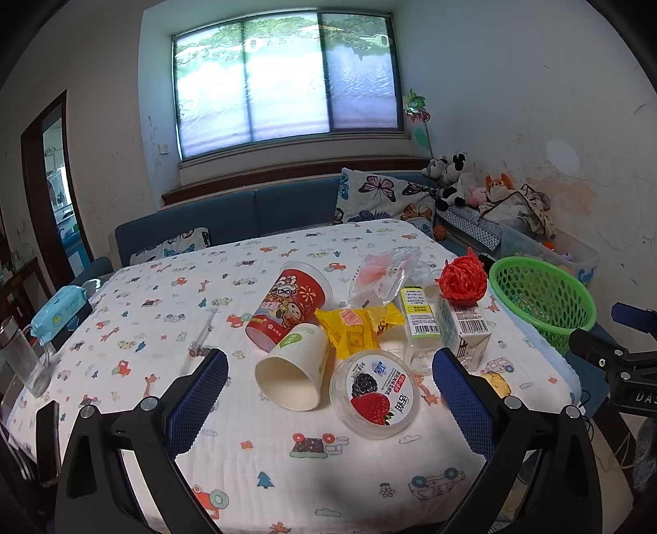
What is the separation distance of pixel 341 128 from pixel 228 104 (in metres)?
1.025

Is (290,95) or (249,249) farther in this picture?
(290,95)

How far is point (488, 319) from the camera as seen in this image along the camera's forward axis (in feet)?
1.091

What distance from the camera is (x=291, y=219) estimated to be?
1422 millimetres

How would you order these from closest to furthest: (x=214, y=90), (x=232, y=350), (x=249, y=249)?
(x=232, y=350)
(x=249, y=249)
(x=214, y=90)

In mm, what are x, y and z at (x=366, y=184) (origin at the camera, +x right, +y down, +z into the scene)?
(213, -528, 1328)

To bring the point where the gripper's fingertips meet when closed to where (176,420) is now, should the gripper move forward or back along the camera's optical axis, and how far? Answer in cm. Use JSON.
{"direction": "back", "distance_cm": 6.9}

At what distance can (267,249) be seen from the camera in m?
0.647

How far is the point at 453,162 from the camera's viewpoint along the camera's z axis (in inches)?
49.73

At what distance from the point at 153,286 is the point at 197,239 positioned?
0.878 metres

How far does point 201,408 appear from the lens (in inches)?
3.14

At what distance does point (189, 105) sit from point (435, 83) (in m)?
2.034

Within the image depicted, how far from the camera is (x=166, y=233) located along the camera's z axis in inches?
52.38

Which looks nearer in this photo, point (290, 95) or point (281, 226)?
point (281, 226)

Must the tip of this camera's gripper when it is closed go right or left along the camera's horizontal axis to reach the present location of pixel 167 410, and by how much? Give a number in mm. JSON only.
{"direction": "left", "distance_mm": 52}

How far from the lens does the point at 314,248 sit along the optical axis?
0.616 m

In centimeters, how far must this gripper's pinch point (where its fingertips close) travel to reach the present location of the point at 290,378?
16.3

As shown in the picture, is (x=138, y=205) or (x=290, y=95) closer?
(x=138, y=205)

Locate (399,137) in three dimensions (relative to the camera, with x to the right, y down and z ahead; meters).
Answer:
(0.648, -1.281, 1.956)

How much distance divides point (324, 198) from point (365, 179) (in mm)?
259

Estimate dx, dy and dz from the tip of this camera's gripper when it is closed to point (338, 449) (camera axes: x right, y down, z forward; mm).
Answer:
(11, 129, 74)

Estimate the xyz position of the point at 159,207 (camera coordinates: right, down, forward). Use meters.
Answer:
(-1.186, -0.510, 1.441)

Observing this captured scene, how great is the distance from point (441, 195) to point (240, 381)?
5.055 feet

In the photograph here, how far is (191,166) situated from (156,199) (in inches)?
22.27

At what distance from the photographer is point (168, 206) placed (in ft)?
4.970

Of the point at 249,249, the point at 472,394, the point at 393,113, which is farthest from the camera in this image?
the point at 393,113

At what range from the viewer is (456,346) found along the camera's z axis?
0.797 feet
